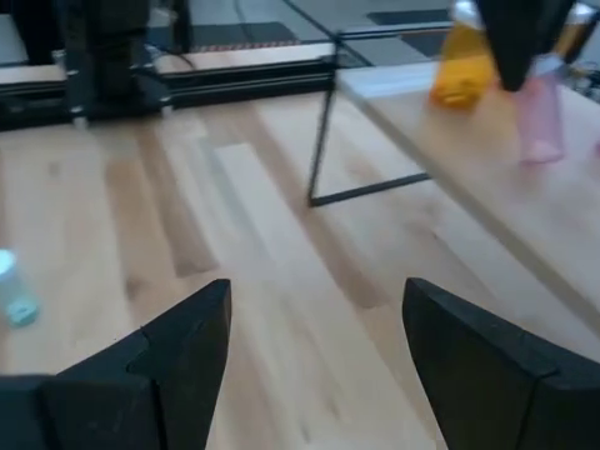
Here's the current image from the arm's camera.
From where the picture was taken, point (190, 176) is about 45.1 cm away.
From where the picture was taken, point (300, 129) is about 54.9 cm away.
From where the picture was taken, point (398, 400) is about 29.5 cm away.
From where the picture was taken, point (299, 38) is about 304.9 cm away.
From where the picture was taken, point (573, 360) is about 6.4 cm away.
